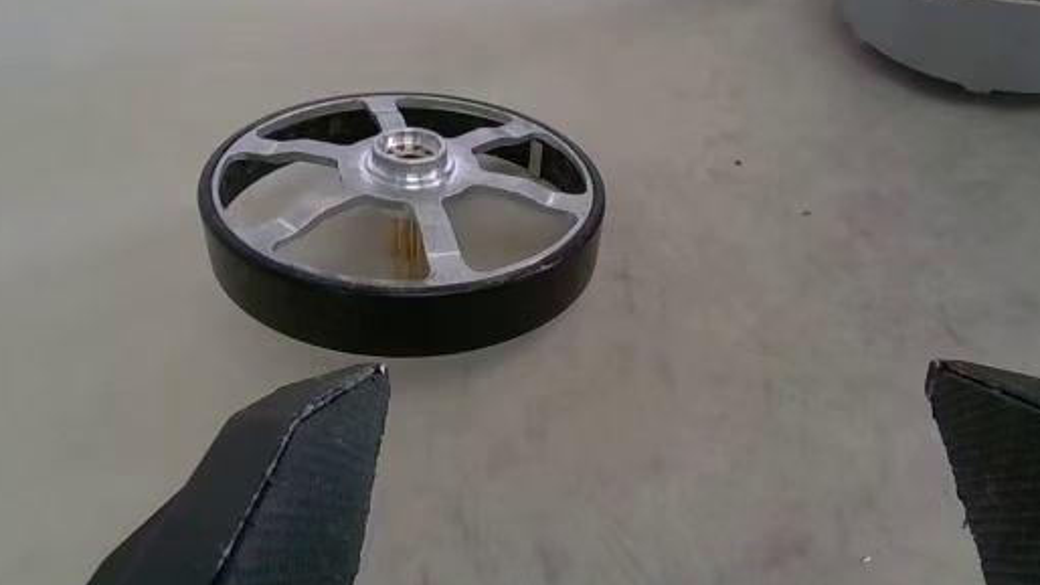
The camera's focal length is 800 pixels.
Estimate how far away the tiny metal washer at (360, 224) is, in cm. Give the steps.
Physical span: about 7.3 cm
Endpoints: (205, 224), (599, 224)
Span in pixels = 599 - 205 = 394 px
Depth = focal length * physical span / span in pixels = 800 * 7.3 / 394 = 14.8 cm
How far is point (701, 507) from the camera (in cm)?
13.8
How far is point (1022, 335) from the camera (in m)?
0.15
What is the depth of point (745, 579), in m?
0.13
